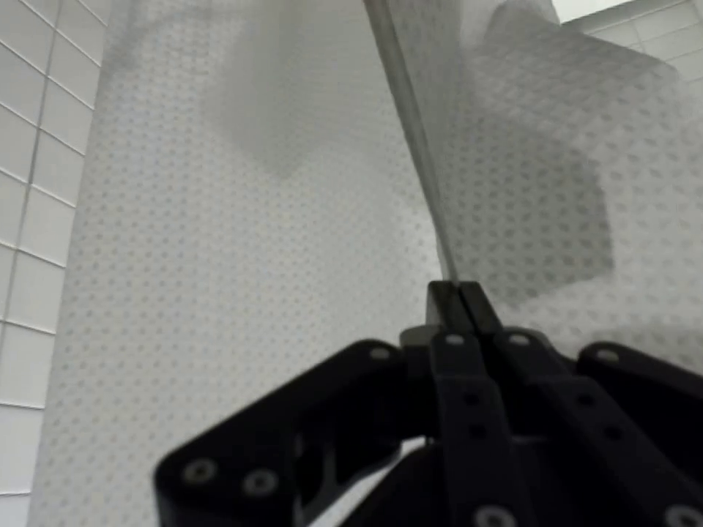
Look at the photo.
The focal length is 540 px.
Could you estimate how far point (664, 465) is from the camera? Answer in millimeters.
I'd estimate 78 mm.
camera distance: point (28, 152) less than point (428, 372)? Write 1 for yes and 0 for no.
0
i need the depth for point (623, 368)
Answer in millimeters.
Somewhere near 113 mm.
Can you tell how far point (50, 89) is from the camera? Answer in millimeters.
Around 607 mm.
